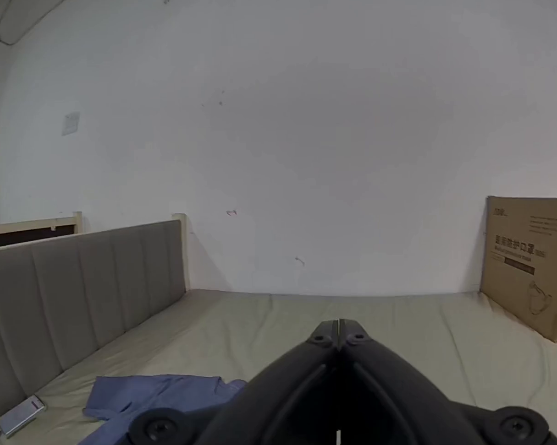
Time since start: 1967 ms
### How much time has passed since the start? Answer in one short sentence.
1967 ms have passed since the start.

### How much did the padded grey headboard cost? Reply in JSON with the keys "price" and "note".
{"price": null, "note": "The photo doesn't show what the headboard cost."}

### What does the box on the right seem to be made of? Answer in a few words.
Brown cardboard

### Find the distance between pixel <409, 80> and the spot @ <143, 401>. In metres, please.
1.546 m

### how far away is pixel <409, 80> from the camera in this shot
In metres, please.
1.025 m

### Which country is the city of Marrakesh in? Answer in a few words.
Morocco

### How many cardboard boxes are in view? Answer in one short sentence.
There is one cardboard box in view.

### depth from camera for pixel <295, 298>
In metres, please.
1.163 m

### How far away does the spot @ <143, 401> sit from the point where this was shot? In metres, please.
0.468 m

